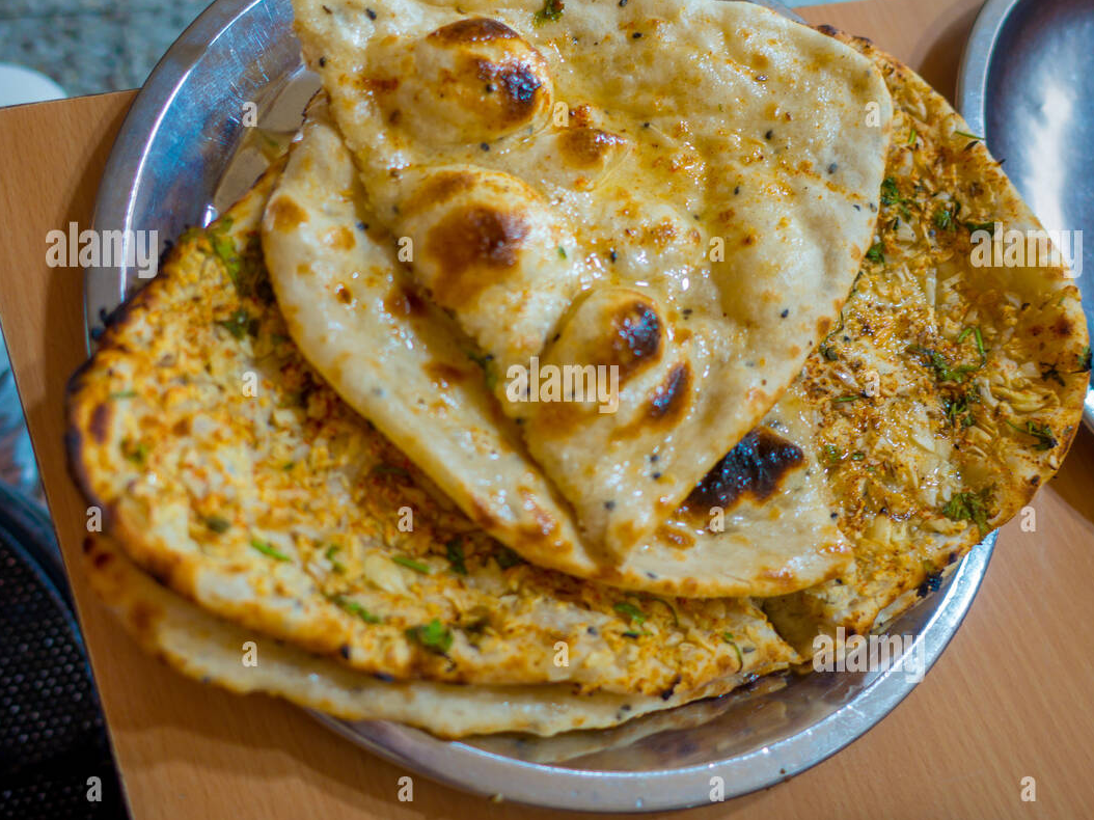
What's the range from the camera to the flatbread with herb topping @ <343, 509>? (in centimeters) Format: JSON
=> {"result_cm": 34.4}
